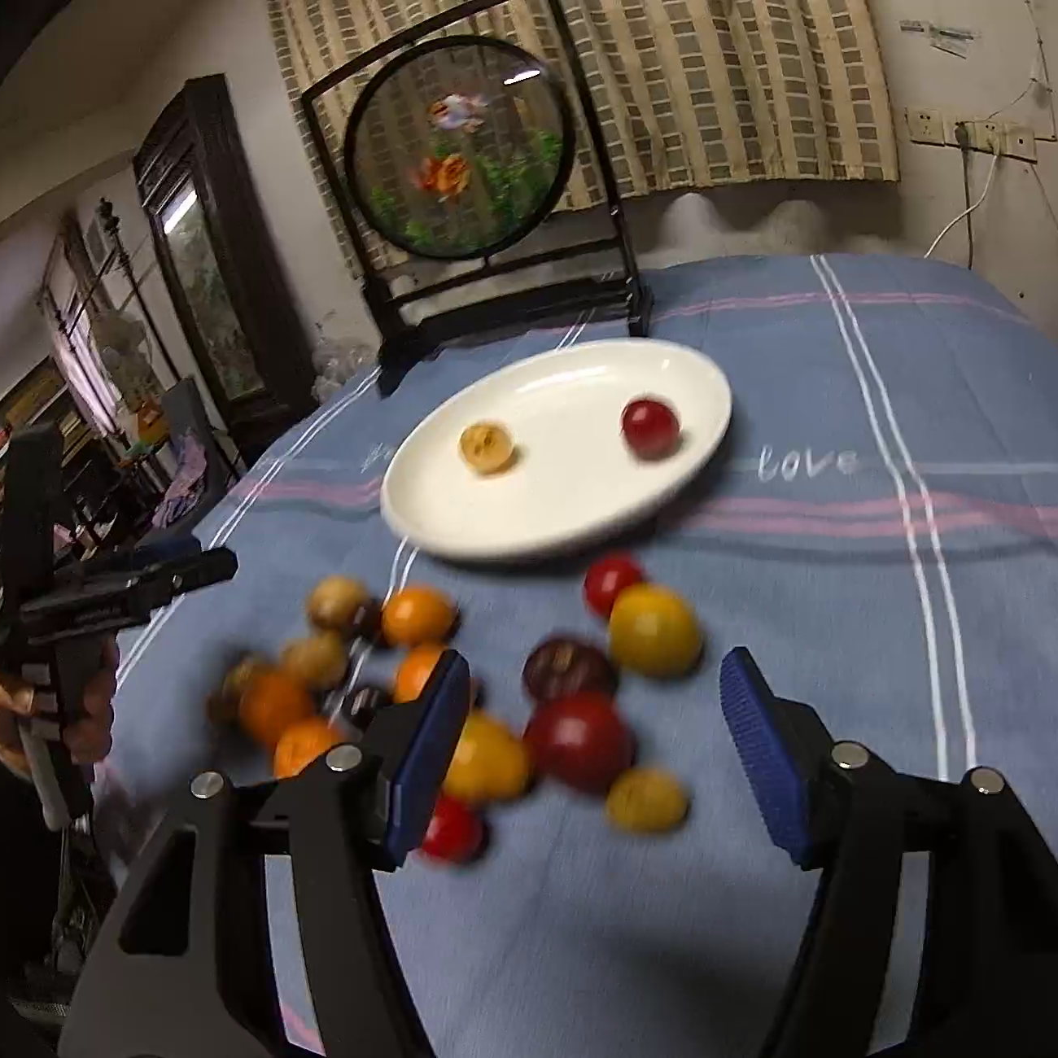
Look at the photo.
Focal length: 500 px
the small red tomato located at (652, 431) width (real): 36 mm.
